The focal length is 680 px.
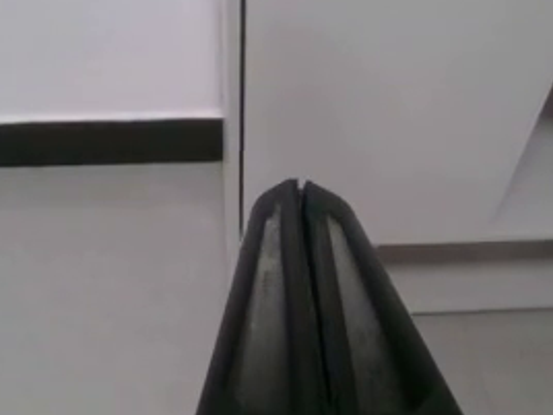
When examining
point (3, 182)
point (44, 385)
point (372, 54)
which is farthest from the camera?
point (3, 182)

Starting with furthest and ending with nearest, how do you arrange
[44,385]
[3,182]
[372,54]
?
[3,182] > [44,385] > [372,54]

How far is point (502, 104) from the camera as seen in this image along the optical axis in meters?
0.609

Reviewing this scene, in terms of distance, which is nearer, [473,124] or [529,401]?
[473,124]

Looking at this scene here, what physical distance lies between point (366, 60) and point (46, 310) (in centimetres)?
51.1

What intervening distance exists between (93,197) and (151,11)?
0.276 m

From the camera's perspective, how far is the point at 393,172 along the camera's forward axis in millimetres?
657

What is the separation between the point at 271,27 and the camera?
0.525 metres

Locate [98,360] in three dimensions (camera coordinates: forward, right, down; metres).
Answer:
(0.785, -0.214, 0.181)

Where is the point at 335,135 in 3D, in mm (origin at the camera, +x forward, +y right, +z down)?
(613, 51, -65)

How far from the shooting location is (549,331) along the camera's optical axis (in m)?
0.861

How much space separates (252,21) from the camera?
0.520 meters

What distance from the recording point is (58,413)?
738 millimetres

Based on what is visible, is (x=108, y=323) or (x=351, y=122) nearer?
(x=351, y=122)

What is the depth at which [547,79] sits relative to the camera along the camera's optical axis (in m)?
0.592

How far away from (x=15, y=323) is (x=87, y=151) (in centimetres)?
27.5

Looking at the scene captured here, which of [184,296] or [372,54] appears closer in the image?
[372,54]

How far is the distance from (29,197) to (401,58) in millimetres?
598

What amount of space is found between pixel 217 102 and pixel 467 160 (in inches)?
14.81

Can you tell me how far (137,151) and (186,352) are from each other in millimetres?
320

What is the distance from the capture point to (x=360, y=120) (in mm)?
604

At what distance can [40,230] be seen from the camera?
0.903 metres

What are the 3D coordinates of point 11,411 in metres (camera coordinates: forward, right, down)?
(0.733, -0.300, 0.230)
